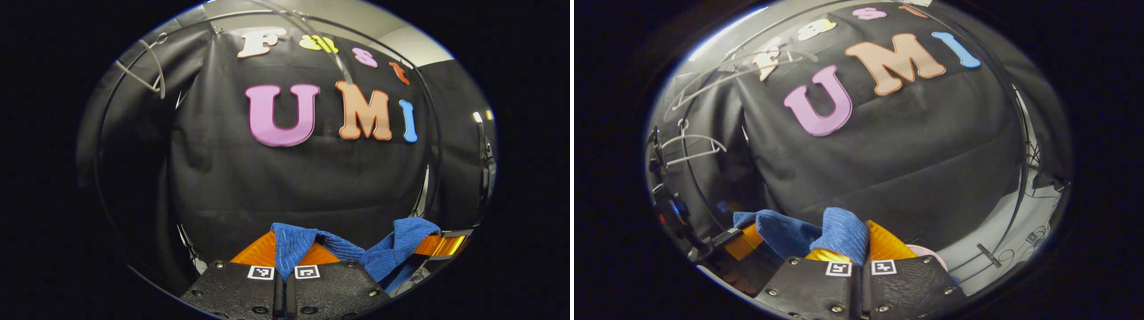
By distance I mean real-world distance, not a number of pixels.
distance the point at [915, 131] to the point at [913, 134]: 1.7 centimeters
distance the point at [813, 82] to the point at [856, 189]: 57.0 centimeters
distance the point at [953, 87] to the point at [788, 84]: 74.6 centimeters
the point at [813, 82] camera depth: 50.5 centimeters
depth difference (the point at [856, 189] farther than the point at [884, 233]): 47.9 centimeters
